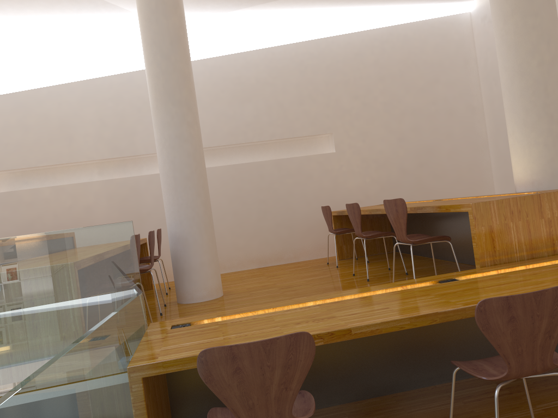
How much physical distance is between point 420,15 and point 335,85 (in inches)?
66.2

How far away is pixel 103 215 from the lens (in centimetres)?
601

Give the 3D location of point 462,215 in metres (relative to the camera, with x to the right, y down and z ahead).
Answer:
(1.65, 0.06, 4.34)

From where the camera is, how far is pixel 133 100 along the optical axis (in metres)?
6.10

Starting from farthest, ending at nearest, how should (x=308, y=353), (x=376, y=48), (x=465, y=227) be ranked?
(x=376, y=48), (x=465, y=227), (x=308, y=353)

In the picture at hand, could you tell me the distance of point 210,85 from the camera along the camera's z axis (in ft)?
20.5

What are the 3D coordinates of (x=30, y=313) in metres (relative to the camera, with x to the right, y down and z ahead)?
(-1.23, 0.52, 2.40)

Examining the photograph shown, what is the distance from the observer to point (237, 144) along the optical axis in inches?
250

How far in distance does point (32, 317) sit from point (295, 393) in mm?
1509

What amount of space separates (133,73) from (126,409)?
197 inches

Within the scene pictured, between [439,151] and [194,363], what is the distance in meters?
5.70

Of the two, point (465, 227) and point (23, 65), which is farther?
point (23, 65)

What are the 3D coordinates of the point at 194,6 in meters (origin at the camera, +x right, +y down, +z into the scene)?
(-1.00, -2.40, 5.70)

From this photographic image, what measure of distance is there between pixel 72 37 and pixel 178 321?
5.04 metres

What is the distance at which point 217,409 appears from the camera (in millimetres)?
1808

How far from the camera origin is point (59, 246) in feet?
8.00

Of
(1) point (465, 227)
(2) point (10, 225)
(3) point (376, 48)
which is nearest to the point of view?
(1) point (465, 227)

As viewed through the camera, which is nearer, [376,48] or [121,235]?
[121,235]

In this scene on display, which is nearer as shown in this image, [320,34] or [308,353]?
[308,353]

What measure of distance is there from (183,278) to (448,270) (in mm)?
2326

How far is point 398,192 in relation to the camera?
661 cm

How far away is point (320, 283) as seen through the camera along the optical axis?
441cm

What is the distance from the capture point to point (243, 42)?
21.2ft
